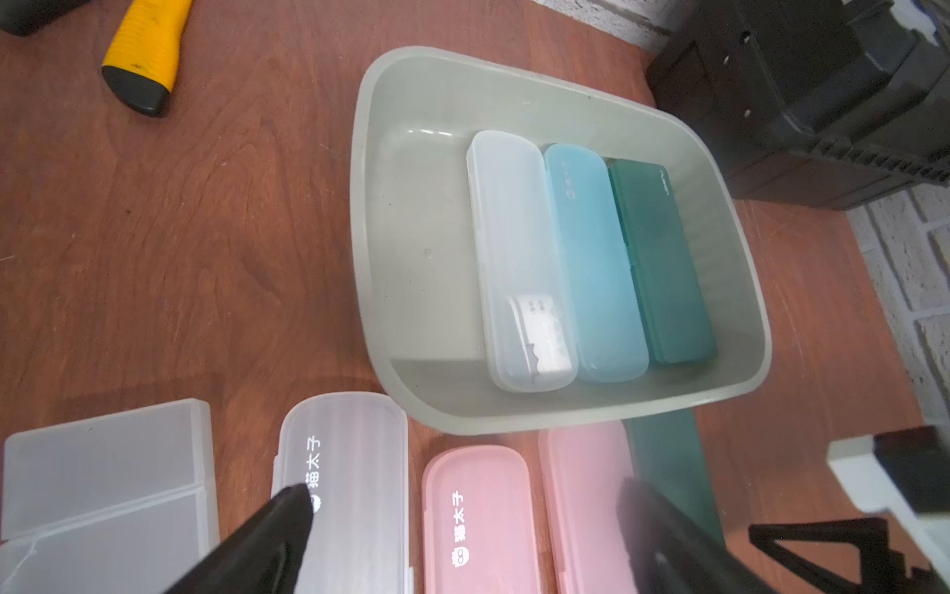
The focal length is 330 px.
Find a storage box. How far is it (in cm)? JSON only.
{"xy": [433, 95], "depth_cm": 26.8}
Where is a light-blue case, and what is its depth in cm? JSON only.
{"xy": [608, 330], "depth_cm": 28.7}
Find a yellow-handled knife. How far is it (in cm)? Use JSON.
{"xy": [140, 65], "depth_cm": 21.8}
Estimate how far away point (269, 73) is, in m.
0.266
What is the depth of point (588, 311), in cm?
28.7
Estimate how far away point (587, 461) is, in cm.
26.2
